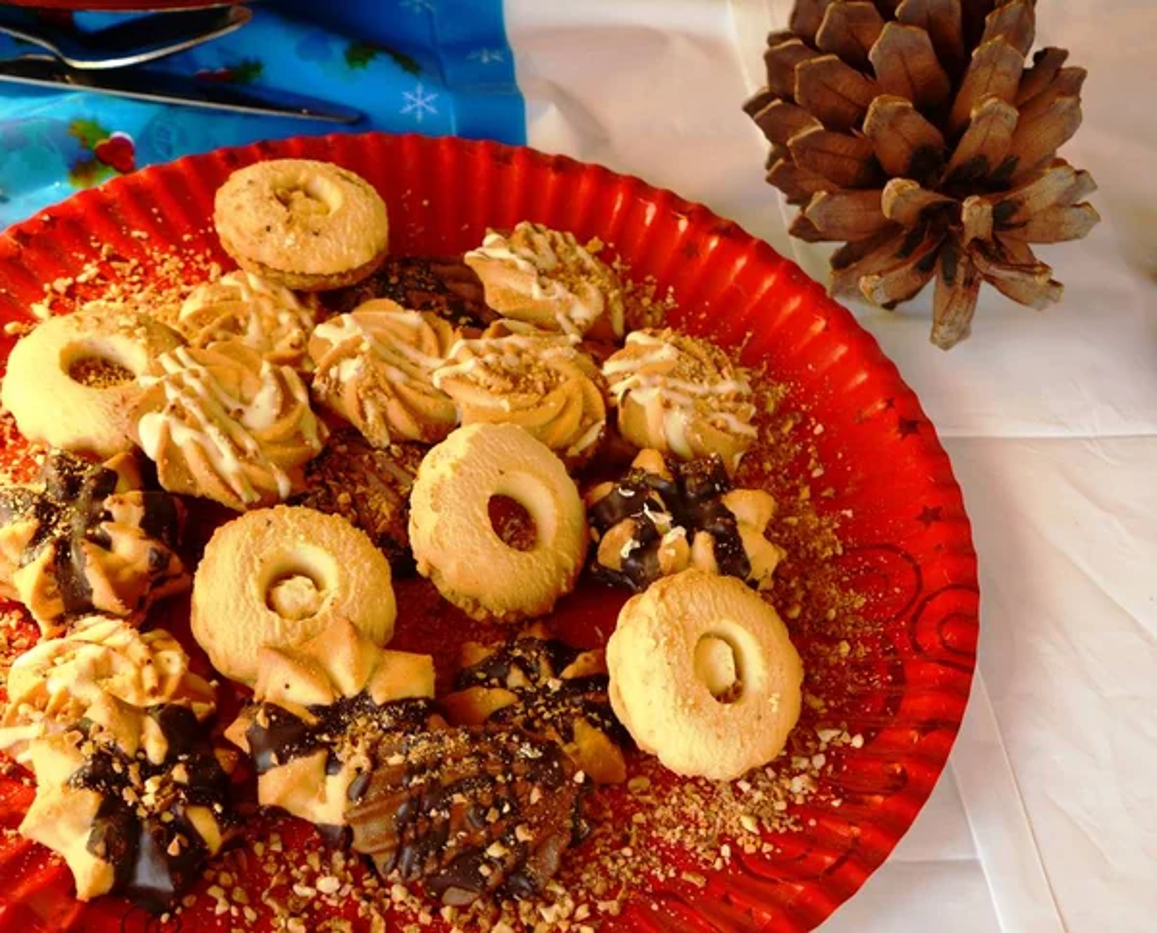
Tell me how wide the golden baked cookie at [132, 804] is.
4.5 cm
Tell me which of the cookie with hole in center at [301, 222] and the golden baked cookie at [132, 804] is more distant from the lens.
the cookie with hole in center
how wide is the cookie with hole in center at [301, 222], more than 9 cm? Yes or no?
no
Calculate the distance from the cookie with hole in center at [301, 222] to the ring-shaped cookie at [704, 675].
16.9 cm
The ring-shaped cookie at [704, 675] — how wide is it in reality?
4.9 cm
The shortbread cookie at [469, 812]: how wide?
3.9 cm
